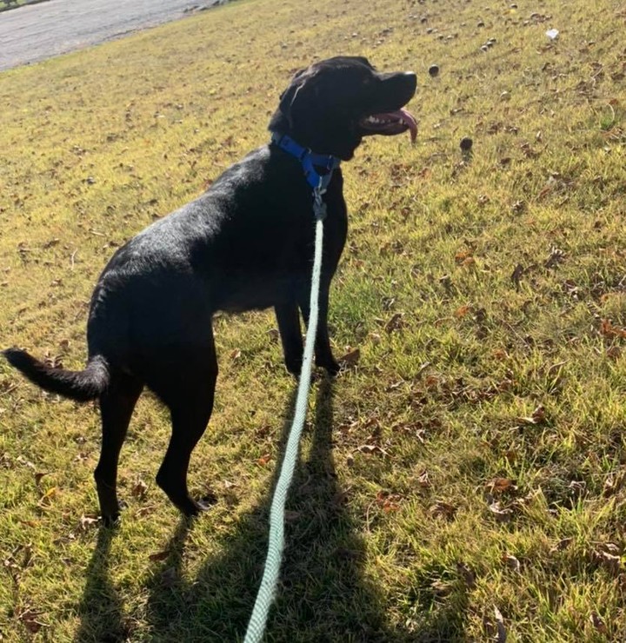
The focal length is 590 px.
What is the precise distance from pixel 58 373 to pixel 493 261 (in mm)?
3081

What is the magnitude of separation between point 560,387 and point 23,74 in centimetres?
1860

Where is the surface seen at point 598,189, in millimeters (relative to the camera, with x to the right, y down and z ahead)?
(2244, -1035, 4625)

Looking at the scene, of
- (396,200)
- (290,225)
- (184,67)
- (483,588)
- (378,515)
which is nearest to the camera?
(483,588)

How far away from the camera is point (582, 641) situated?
1932 millimetres

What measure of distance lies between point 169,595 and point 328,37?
11.9 m

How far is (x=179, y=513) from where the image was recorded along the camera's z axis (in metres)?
3.08

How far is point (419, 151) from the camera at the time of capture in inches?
252

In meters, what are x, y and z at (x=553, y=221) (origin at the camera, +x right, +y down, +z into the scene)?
(1.81, -0.76, 4.43)

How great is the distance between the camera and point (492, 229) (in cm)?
461

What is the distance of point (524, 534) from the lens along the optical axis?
92.2 inches

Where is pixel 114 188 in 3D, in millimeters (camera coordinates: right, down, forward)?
(-2724, -1818, 8070)

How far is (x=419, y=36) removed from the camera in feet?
34.4

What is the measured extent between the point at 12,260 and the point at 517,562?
656cm

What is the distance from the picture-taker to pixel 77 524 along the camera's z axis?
3143 millimetres

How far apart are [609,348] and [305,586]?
6.60ft

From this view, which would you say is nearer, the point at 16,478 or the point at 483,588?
the point at 483,588

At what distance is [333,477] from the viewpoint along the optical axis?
300 cm

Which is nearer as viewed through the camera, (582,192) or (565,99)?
(582,192)

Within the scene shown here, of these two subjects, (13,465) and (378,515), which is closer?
(378,515)

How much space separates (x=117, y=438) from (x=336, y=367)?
1.41m

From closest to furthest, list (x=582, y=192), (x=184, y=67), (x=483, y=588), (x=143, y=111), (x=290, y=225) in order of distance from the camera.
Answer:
(x=483, y=588), (x=290, y=225), (x=582, y=192), (x=143, y=111), (x=184, y=67)

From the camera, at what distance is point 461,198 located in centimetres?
518
